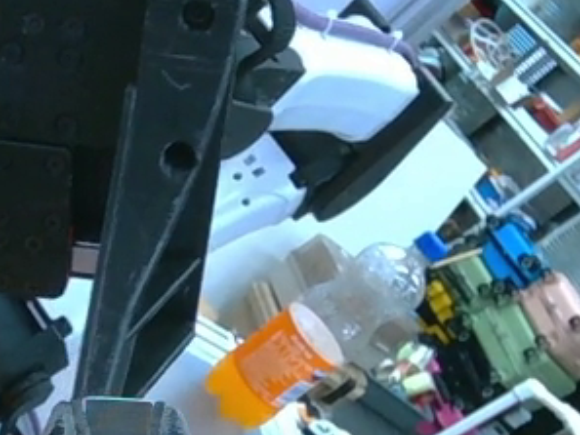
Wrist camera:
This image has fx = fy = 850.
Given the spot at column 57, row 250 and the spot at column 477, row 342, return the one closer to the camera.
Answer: spot at column 57, row 250
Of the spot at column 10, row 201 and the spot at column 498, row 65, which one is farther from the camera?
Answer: spot at column 498, row 65
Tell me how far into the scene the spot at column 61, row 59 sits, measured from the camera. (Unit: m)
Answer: 0.21
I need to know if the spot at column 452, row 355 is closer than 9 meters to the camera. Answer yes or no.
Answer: Yes
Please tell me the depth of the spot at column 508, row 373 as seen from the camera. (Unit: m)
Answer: 3.93
